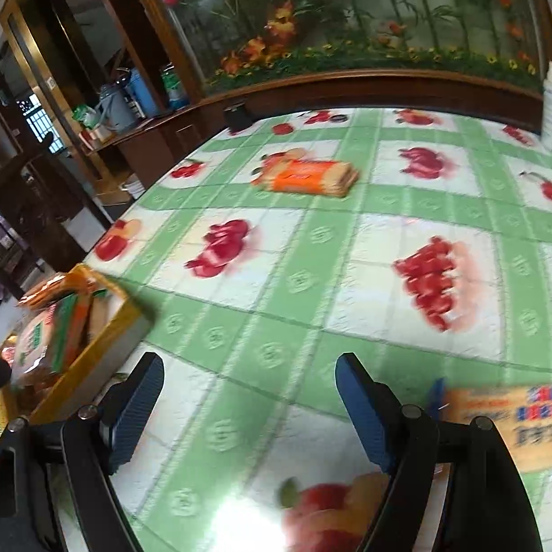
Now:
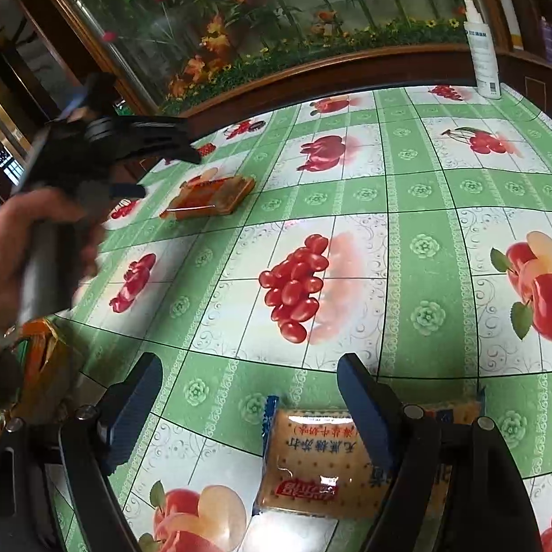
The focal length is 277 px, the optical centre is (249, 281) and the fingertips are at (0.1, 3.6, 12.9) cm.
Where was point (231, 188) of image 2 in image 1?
[342, 172]
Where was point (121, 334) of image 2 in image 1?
[212, 302]
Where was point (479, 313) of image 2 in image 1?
out of view
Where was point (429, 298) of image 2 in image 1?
[529, 307]
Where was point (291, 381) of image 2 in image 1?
[441, 366]
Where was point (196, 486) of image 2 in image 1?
[343, 476]
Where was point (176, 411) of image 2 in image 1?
[315, 395]
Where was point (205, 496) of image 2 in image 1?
[357, 486]
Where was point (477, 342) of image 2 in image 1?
out of view
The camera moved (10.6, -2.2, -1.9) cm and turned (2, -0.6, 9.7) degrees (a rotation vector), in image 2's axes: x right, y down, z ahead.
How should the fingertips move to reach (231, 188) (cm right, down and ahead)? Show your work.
Same point in image 1: (342, 172)
Lens distortion: too large to triangulate
Depth ≈ 29.8 cm
Right of the camera ≈ -2.0 cm
Down from the camera ≈ -10.5 cm
From the fingertips = (right, down, depth) - fingertips = (-2.0, -10.5, 29.8) - (0.1, 3.6, 12.9) = (-2.1, -14.1, 16.9) cm
If I closed now, would that point be between the fingertips? no
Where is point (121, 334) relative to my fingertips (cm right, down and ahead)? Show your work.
Same point in image 1: (212, 302)
Lens distortion: too large to triangulate
Depth ≈ 26.1 cm
Right of the camera ≈ -13.2 cm
Down from the camera ≈ 5.4 cm
From the fingertips = (right, down, depth) - fingertips = (-13.2, 5.4, 26.1) - (0.1, 3.6, 12.9) = (-13.3, 1.8, 13.2) cm
If I closed now, would that point be between the fingertips? no
